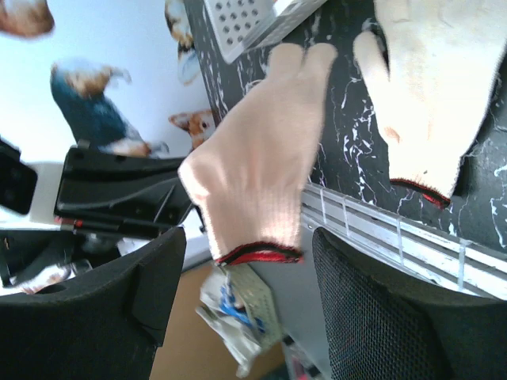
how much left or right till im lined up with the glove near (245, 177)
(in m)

left by 0.003 m

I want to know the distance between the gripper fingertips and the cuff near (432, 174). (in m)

around 0.207 m

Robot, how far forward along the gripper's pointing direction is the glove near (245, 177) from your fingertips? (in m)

around 0.067 m

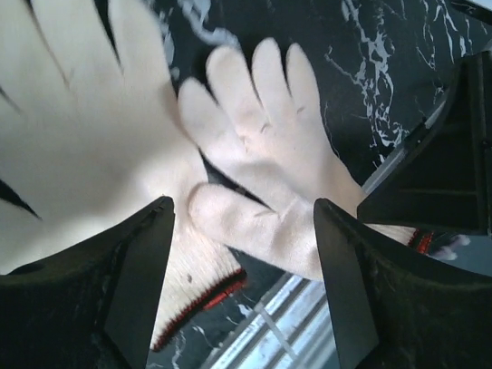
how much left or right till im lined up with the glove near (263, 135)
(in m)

right by 0.013 m

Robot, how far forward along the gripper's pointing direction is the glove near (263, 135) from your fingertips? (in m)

around 0.093 m

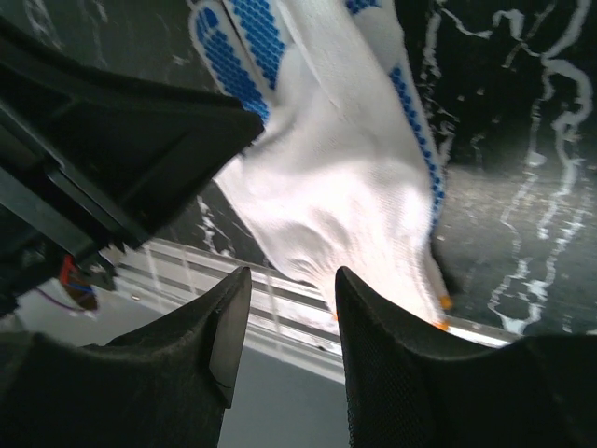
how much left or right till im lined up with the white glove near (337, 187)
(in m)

right by 0.023 m

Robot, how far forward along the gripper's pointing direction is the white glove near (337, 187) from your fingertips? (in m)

around 0.066 m

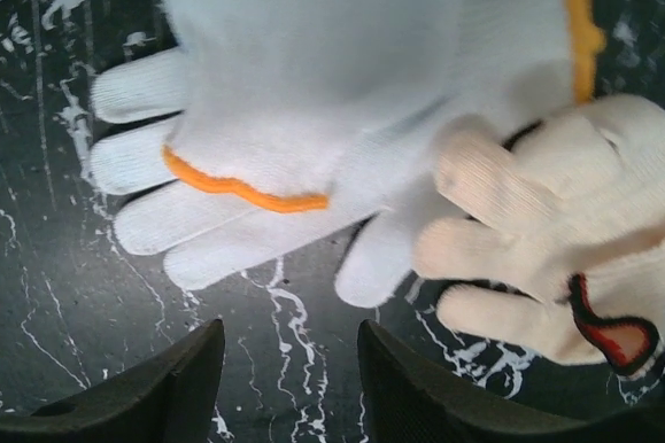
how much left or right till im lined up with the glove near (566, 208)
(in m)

right by 0.129 m

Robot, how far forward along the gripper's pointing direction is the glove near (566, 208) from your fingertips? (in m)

around 0.078 m

